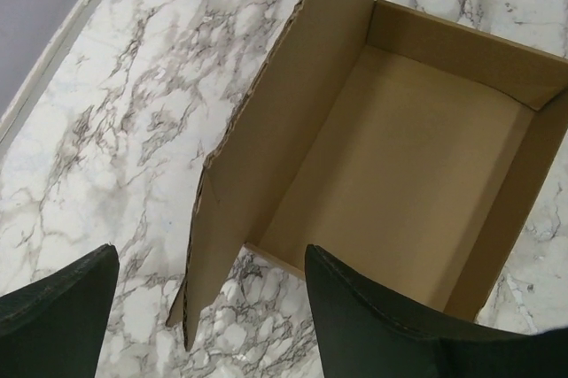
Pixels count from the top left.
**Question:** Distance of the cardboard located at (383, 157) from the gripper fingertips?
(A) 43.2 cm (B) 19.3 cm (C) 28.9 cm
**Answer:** (C) 28.9 cm

